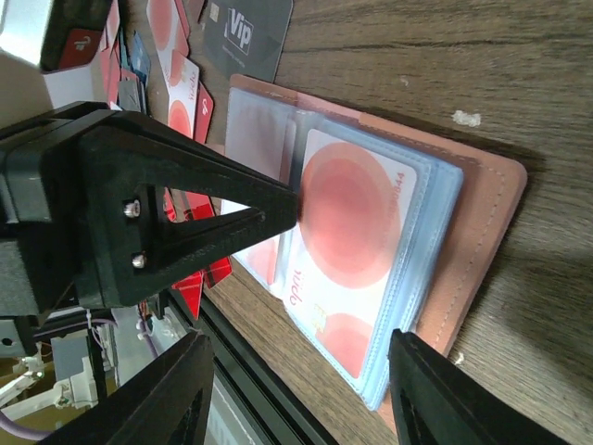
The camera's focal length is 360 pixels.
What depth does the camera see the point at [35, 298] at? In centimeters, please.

Close to 10.5 cm.

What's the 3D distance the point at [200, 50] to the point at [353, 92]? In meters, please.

approx 0.148 m

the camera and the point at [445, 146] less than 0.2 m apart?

yes

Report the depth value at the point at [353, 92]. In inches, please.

Looks like 5.3 in.

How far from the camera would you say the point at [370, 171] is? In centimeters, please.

12.0 cm, roughly.

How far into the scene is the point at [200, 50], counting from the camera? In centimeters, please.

Approximately 23.8 cm.

